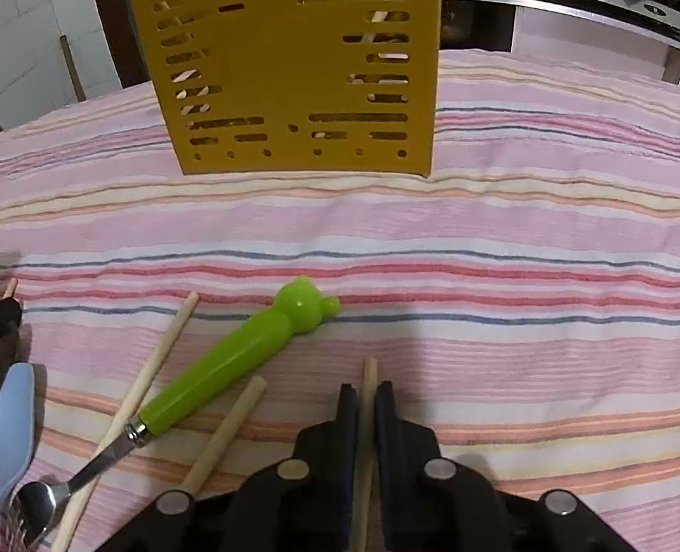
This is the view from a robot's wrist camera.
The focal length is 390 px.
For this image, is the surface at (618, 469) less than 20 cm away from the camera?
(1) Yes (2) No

1

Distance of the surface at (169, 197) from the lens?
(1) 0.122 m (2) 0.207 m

2

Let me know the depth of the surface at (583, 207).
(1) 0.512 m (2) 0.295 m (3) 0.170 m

3

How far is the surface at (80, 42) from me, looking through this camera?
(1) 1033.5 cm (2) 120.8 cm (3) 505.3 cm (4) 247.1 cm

2

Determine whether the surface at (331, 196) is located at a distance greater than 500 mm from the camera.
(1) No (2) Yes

1

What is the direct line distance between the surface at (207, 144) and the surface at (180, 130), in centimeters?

2.0 cm

